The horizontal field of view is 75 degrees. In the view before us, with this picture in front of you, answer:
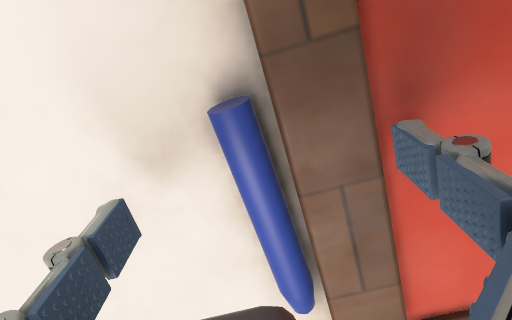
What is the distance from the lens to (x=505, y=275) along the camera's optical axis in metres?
0.07

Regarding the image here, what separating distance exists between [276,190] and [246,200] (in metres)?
0.02

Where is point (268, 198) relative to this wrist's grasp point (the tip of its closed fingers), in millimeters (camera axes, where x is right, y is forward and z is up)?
(6, 16, -10)

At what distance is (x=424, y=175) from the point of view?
136 mm

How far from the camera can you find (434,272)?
0.22 m

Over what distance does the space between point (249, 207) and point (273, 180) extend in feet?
0.07

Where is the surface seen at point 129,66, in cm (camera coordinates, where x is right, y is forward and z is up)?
(-6.8, 18.1, 5.1)

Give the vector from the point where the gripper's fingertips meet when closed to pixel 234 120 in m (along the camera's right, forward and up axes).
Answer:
(-0.012, -0.003, 0.032)

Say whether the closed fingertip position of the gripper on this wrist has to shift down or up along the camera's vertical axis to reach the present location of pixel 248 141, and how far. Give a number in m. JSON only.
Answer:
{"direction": "up", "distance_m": 0.021}

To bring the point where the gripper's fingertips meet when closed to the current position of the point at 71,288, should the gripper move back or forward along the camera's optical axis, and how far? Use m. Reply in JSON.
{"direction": "back", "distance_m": 0.049}

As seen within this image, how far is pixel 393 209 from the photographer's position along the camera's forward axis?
203mm

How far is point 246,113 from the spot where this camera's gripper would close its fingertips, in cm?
3.6

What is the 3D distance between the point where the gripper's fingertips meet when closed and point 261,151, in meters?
0.02

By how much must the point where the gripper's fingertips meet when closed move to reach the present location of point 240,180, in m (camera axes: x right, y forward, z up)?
(-0.010, 0.013, 0.000)

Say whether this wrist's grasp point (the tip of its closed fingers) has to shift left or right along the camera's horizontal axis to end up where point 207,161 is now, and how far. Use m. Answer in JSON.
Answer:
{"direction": "left", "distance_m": 0.031}

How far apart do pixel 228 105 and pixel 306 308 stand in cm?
14.5

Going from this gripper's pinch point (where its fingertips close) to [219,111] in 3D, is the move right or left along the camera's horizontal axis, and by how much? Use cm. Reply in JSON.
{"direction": "left", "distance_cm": 2.0}

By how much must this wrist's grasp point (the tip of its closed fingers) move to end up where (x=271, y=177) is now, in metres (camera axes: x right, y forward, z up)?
(0.007, 0.015, 0.002)

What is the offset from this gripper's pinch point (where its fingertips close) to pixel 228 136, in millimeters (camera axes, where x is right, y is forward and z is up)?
(-15, 1, 24)

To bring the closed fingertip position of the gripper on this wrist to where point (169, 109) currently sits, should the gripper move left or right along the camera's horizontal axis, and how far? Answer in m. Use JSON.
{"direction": "left", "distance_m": 0.050}
